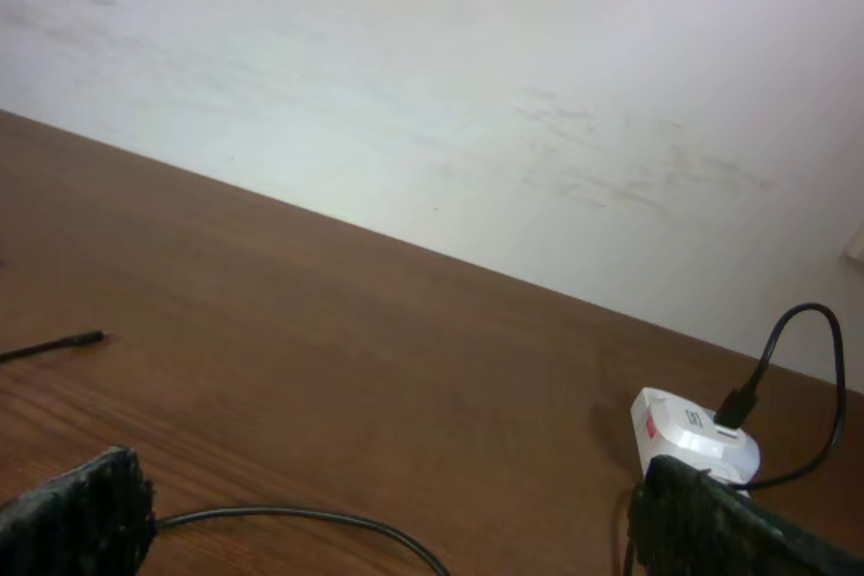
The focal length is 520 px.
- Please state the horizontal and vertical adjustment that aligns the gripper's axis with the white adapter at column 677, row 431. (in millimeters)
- 181 mm right, 154 mm down
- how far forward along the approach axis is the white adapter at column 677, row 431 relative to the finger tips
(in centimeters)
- 19.6 cm
